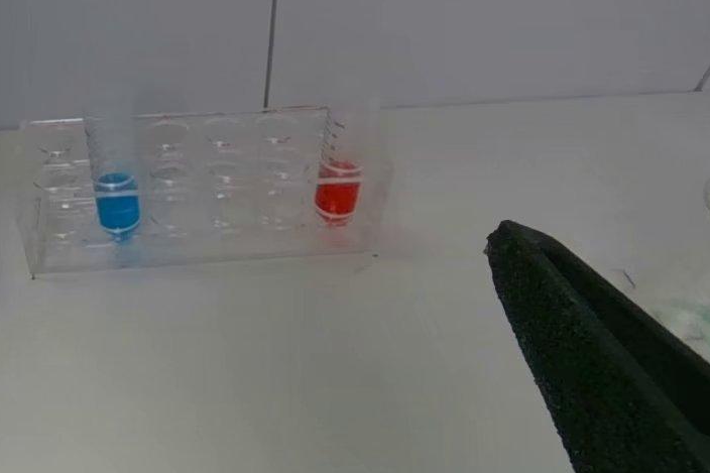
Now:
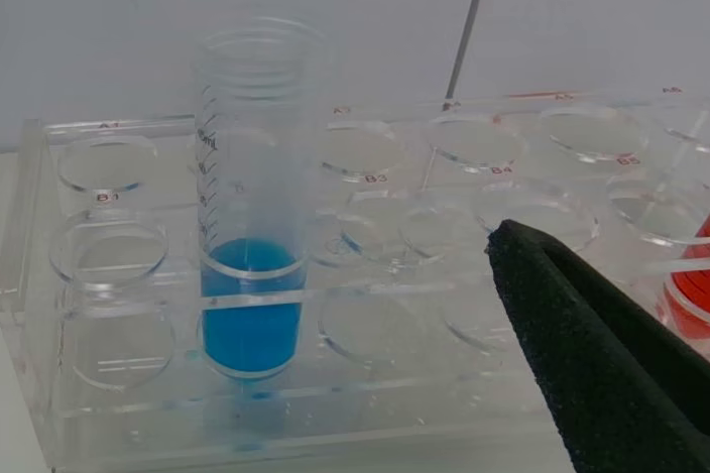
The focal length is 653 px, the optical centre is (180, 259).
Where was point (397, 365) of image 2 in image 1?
[201, 230]
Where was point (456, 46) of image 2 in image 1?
[263, 59]
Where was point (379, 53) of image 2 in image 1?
[218, 64]
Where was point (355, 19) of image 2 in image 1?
[201, 46]
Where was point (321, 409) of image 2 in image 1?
[161, 250]
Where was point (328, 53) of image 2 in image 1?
[188, 65]
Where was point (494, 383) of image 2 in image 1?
[248, 238]
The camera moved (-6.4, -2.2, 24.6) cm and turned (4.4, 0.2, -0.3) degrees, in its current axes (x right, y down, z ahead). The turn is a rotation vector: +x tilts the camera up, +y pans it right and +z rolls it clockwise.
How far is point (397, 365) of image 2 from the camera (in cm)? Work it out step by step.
Same point in image 1: (201, 230)
Lens distortion: small
Without the rotation = (201, 230) rotated by (-4.4, -0.2, 0.3) degrees = (199, 280)
Disparity in x = 199 - 397 = -198 px
Pixels from centre = 199 - 180 = 19 px
Depth = (focal length * move right - pixels from centre * move ahead) / disparity = (653 * (-6.4) - 19 * 24.6) / (-198) = (-4179.2 - 467.4) / (-198) = -4646.6 / (-198) = 23.5 cm
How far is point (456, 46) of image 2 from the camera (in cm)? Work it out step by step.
Same point in image 1: (263, 59)
Lens distortion: small
Without the rotation = (263, 59) rotated by (-4.4, -0.2, 0.3) degrees = (260, 113)
Disparity in x = 260 - 456 = -196 px
Pixels from centre = 260 - 180 = 80 px
Depth = (focal length * move right - pixels from centre * move ahead) / disparity = (653 * (-6.4) - 80 * 24.6) / (-196) = (-4179.2 - 1968) / (-196) = -6147.2 / (-196) = 31.4 cm
